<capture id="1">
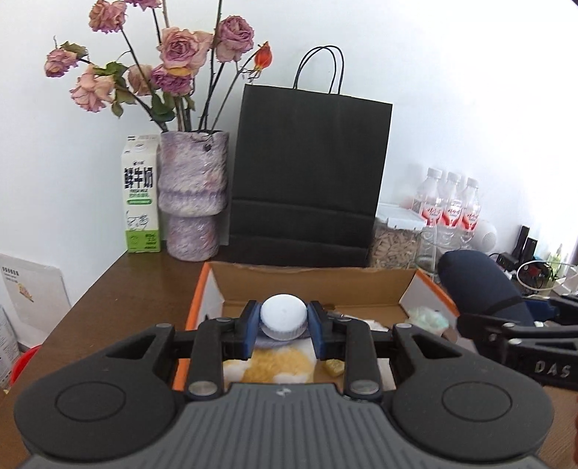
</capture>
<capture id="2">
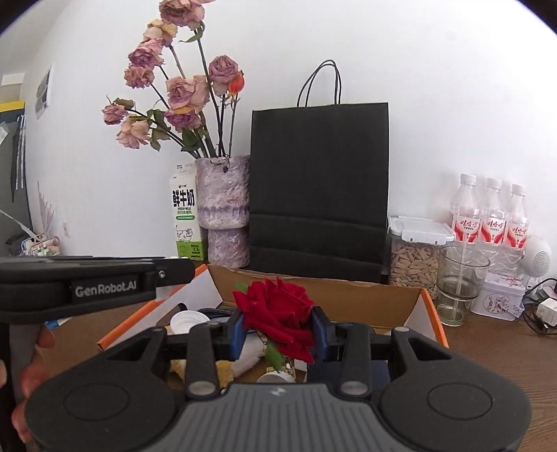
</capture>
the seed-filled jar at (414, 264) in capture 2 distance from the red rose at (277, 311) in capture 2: 34.1 centimetres
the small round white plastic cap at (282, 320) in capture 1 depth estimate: 14.1 centimetres
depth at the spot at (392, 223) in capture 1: 47.3 centimetres
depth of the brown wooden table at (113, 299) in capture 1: 35.6 centimetres
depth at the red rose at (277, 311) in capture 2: 13.4 centimetres
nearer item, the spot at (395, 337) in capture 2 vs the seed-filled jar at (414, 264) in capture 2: the spot at (395, 337) in capture 2
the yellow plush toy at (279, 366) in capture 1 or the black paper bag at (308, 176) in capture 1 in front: the yellow plush toy
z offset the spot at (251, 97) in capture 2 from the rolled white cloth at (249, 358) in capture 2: 25.6 centimetres
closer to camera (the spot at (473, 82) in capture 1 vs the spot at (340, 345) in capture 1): the spot at (340, 345) in capture 1
